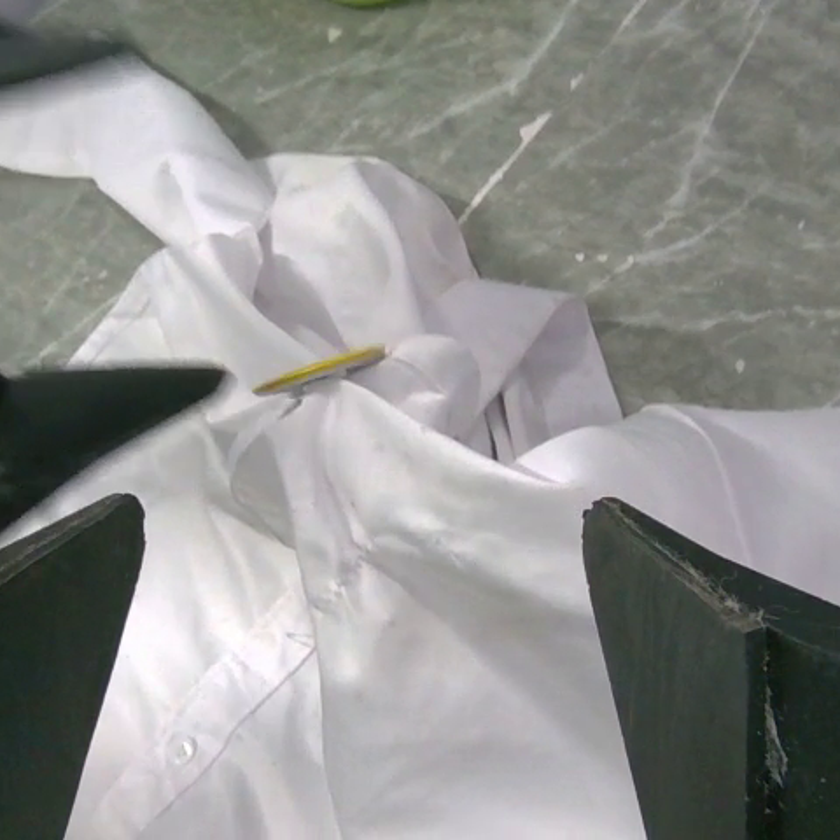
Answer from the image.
the fabric at (359, 695) distance from lens - 7.8 in
hand lateral shift for the fabric at (359, 695) - Left: 0.1 in
